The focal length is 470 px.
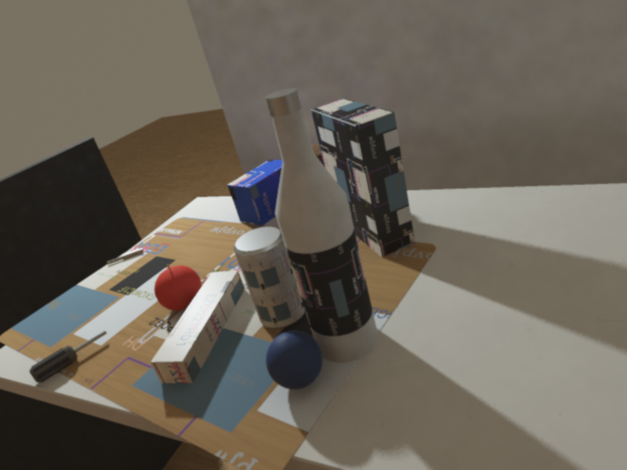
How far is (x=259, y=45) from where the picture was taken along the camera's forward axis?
110.5cm

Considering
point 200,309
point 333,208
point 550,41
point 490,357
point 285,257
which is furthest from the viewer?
point 550,41

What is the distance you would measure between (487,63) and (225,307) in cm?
68.8

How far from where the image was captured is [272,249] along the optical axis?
0.571 m

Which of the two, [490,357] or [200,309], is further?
[200,309]

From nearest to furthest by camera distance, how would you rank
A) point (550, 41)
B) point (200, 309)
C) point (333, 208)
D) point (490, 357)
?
point (333, 208), point (490, 357), point (200, 309), point (550, 41)

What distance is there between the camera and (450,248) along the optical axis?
0.694 meters

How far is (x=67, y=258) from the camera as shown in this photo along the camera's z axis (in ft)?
3.752

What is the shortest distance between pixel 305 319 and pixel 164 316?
231mm

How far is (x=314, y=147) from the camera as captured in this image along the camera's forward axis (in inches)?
34.64

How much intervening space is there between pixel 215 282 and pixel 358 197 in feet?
0.807

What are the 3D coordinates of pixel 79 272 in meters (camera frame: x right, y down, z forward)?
(-0.579, 0.094, 1.174)

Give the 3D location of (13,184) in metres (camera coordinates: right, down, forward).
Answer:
(-0.653, -0.110, 1.032)

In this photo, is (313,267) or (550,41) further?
(550,41)

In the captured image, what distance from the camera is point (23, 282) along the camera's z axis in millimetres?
1052

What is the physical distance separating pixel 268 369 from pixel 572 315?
33.9 centimetres

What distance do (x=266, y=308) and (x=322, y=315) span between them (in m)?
0.117

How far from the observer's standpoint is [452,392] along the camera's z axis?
18.58 inches

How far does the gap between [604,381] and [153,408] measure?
18.71 inches

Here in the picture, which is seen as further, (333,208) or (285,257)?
(285,257)

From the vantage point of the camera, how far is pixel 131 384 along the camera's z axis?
0.599 meters

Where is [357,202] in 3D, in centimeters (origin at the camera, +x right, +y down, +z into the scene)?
(6.7, -4.9, 72.1)

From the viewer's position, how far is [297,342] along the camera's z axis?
1.639 ft
